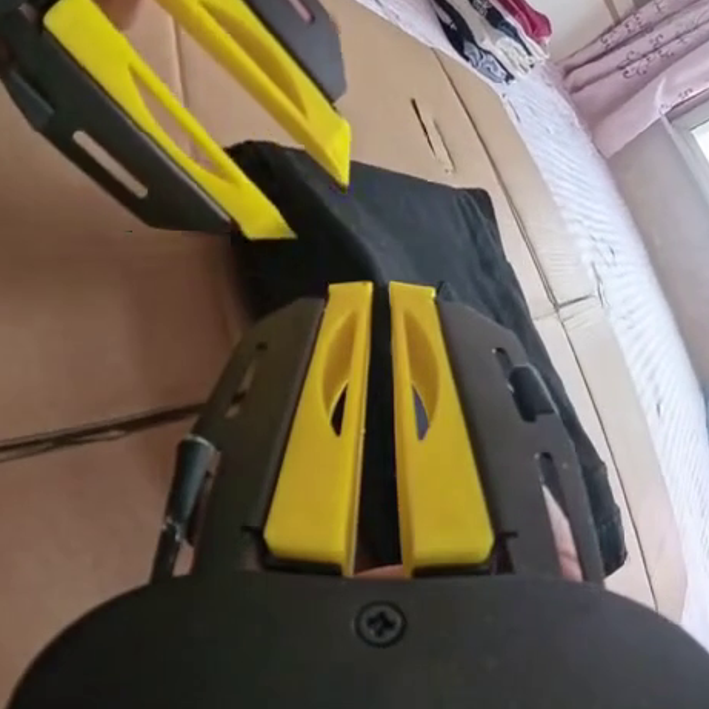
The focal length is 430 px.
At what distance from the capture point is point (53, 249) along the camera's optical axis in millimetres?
171

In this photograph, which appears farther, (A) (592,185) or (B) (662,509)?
(A) (592,185)

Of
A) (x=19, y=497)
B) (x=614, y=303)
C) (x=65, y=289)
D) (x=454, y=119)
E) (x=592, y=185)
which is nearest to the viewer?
(x=19, y=497)

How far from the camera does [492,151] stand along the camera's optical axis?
23.94 inches

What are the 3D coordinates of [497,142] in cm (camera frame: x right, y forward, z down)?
(24.0, 64.5, -35.2)

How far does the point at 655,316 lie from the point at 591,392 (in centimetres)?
104.9

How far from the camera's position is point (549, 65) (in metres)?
1.573

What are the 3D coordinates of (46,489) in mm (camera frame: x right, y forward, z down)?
(-123, 147, 58)

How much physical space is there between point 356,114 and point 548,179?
2.231 ft

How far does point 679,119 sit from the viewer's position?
163.3 centimetres

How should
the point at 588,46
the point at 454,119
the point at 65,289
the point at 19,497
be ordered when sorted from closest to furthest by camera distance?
the point at 19,497, the point at 65,289, the point at 454,119, the point at 588,46

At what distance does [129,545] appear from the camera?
163mm

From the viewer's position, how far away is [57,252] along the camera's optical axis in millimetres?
172

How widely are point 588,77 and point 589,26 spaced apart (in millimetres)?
253

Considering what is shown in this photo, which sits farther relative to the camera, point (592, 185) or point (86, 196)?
point (592, 185)

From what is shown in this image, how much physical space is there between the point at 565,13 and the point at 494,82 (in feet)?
3.448

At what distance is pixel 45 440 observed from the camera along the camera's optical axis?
0.153 meters

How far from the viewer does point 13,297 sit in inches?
6.09

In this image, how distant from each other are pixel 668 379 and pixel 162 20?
4.668 ft

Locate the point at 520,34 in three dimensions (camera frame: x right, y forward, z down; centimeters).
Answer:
(36.8, 74.9, -70.2)

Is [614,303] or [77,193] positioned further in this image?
[614,303]

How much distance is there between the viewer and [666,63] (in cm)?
137.0

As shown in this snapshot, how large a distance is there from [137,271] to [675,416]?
4.345ft
